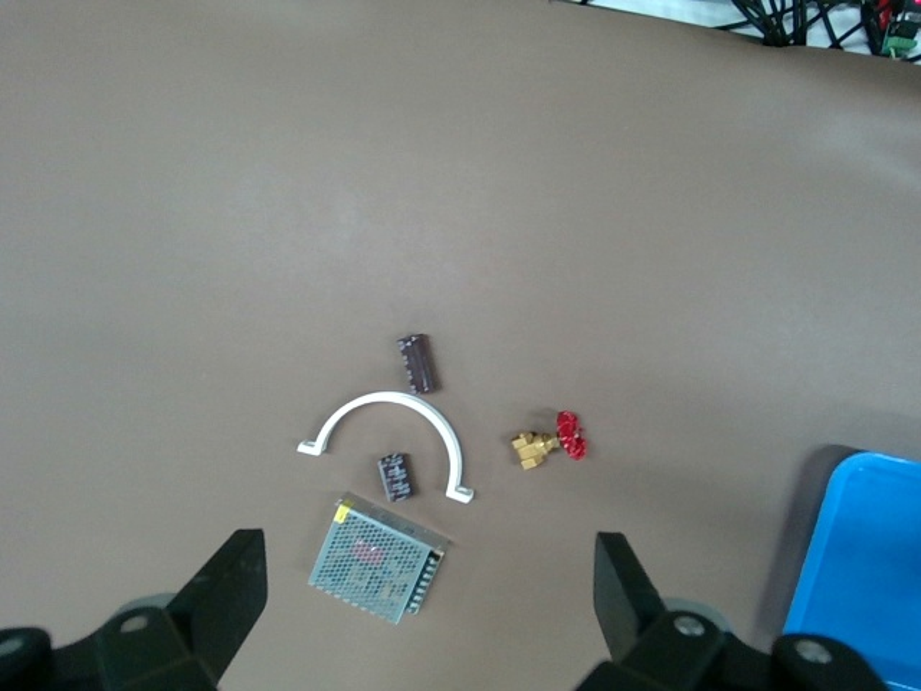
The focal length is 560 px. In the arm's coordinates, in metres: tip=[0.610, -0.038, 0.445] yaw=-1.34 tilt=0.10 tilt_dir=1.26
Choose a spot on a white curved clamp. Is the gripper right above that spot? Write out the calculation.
White curved clamp: pixel (458, 493)
Going straight down, the gripper lands at: (493, 393)
Gap right in the picture ≈ -0.039 m
Gap up in the picture ≈ -0.106 m
Picture right, in the arm's axes = (cos(yaw), sin(yaw)) = (cos(-1.34), sin(-1.34)) = (0.229, -0.973)
Picture up, in the arm's axes = (-sin(yaw), cos(yaw)) = (0.973, 0.229)
Move = gap right × picture right + gap up × picture up = -0.039 × (0.229, -0.973) + (-0.106) × (0.973, 0.229) = (-0.112, 0.014) m
New position = tip + move = (0.610, -0.038) + (-0.112, 0.014) = (0.498, -0.024) m
Length of the move = √((-0.112)² + 0.014²) = 0.113 m
Lined up (within 0.02 m)? 0.113 ≥ 0.02, so no
